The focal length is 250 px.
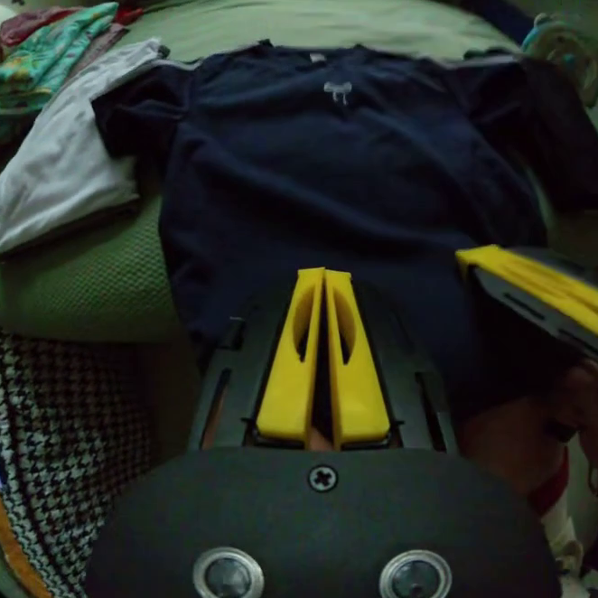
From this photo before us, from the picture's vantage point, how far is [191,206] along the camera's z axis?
0.675ft

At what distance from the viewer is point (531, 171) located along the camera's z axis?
217 millimetres

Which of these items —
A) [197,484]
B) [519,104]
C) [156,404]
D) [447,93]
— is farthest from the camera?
[156,404]

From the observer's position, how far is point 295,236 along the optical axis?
8.19 inches

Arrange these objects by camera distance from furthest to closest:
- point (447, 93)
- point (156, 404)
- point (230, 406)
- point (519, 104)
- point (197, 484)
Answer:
1. point (156, 404)
2. point (447, 93)
3. point (519, 104)
4. point (230, 406)
5. point (197, 484)

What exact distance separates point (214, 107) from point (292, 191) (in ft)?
0.523

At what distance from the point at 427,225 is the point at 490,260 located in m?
0.067

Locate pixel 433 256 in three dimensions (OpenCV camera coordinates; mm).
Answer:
(114, -36, 194)

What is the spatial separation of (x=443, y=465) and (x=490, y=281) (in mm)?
157

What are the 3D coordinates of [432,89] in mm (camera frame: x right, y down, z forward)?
(180, -295, 247)

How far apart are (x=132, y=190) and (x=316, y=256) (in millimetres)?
190

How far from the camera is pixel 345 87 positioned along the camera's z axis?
0.242m

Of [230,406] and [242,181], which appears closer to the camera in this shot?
[230,406]

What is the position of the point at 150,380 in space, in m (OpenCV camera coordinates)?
(-0.365, 0.199, 0.549)

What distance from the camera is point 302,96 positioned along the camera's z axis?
0.788 feet

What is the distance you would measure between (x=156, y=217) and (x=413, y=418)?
257 mm

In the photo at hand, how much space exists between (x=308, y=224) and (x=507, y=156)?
28.1cm

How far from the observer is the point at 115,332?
9.38 inches

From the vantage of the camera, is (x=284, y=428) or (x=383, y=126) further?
(x=383, y=126)

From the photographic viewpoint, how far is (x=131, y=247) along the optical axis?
21.4 cm

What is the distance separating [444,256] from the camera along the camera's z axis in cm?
19.2

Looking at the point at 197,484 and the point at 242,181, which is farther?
the point at 242,181

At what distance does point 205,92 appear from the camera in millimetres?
240
